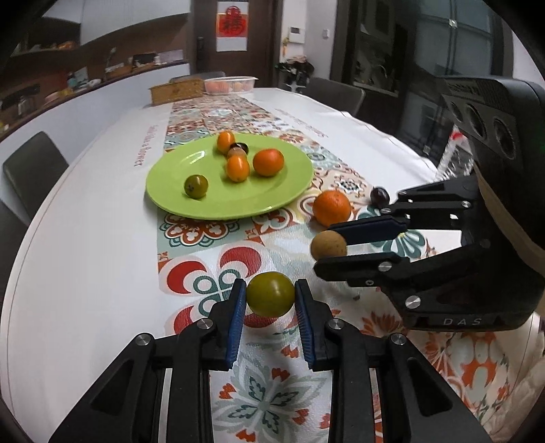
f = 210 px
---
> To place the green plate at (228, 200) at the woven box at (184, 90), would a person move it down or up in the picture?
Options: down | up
up
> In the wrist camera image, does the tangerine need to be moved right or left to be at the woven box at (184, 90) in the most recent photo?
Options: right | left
left
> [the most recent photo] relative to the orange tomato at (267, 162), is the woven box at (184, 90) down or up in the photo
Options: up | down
up
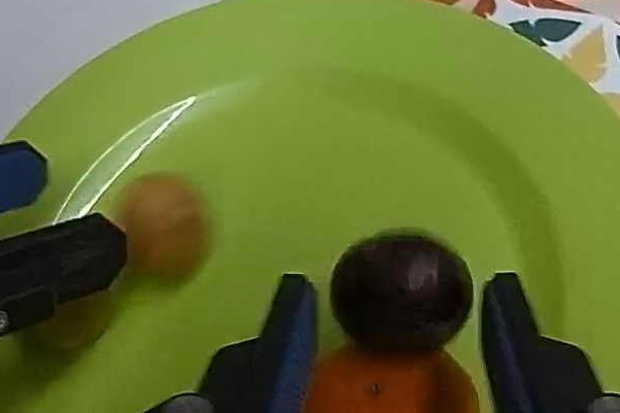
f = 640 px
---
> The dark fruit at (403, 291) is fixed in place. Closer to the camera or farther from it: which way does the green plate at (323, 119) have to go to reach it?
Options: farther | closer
closer
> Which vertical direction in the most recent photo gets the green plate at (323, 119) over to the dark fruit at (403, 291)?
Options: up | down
down
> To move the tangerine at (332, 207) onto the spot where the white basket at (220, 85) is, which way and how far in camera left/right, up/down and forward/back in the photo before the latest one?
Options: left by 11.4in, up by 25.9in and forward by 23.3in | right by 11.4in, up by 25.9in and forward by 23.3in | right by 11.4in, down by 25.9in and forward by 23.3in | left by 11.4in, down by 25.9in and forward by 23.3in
left by 11.4in, up by 25.9in and forward by 23.3in
